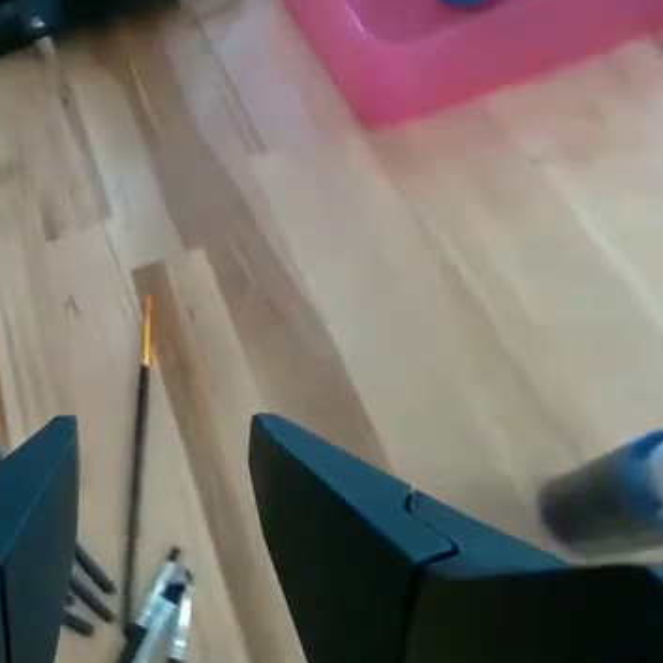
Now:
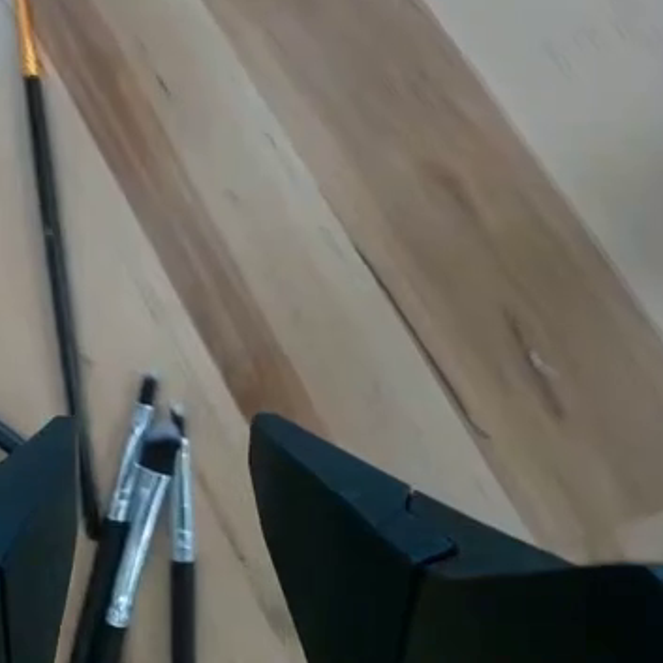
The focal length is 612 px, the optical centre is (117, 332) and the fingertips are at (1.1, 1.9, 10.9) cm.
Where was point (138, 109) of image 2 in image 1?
[197, 396]
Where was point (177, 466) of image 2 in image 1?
[181, 601]
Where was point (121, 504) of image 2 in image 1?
[144, 617]
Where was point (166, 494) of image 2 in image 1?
[172, 616]
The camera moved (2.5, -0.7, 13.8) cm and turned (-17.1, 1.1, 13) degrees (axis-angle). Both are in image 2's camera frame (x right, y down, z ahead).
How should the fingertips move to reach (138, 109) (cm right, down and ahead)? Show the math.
Same point in image 1: (197, 396)
Lens distortion: small
Without the rotation = (197, 396) rotated by (17.1, -1.1, -13) degrees = (178, 194)
Parallax in y = 194 - 109 = 85 px
Pixels from centre = 194 - 332 = -138 px
Depth = (focal length · move down - pixels from centre · move ahead) / parallax = (612 · (-0.7) - (-138) · 13.8) / 85 = (-428.4 - (-1904.4)) / 85 = 1476 / 85 = 17.4 cm
Right of the camera = (x - centre x) · depth / focal length = (138 - 117) · 17.4 / 612 = 0.6 cm
Down from the camera = (y - centre y) · depth / focal length = (109 - 332) · 17.4 / 612 = -6.3 cm
Offset = (right, down, depth) - fingertips = (0.6, -6.3, 17.4) - (1.1, 1.9, 10.9) = (-0.5, -8.2, 6.5) cm
Between the fingers? no
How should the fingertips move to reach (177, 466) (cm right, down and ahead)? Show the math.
Same point in image 1: (181, 601)
Lens distortion: small
Without the rotation = (181, 601) rotated by (17.1, -1.1, -13) degrees = (199, 386)
Parallax in y = 386 - 466 = -80 px
Pixels from centre = 386 - 332 = 54 px
Depth = (focal length · move down - pixels from centre · move ahead) / parallax = (612 · (-0.7) - 54 · 13.8) / (-80) = (-428.4 - 745.2) / (-80) = -1173.6 / (-80) = 14.7 cm
Right of the camera = (x - centre x) · depth / focal length = (177 - 117) · 14.7 / 612 = 1.4 cm
Down from the camera = (y - centre y) · depth / focal length = (466 - 332) · 14.7 / 612 = 3.2 cm
Offset = (right, down, depth) - fingertips = (1.4, 3.2, 14.7) - (1.1, 1.9, 10.9) = (0.3, 1.3, 3.8) cm
Between the fingers? no
